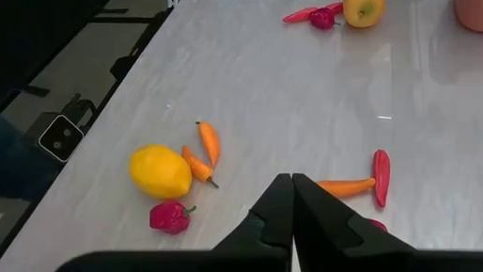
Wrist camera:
Which arrow key, left or right, moves a cursor on this image from the red pepper @ (380, 157) toward the fruit @ (161, 173)? left
A cursor meant for the fruit @ (161, 173) was placed on the red pepper @ (380, 157) by mistake. Which direction, as seen in this photo, corrects it: right or left? left
